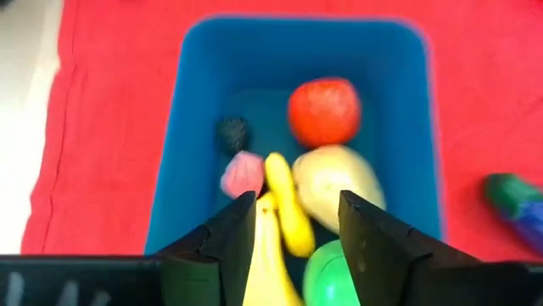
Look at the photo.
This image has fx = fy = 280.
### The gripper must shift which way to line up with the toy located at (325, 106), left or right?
right

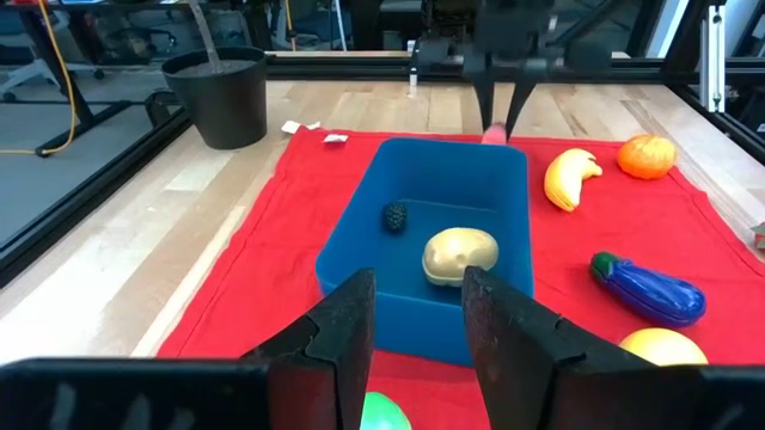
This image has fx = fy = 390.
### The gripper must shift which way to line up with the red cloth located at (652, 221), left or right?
right

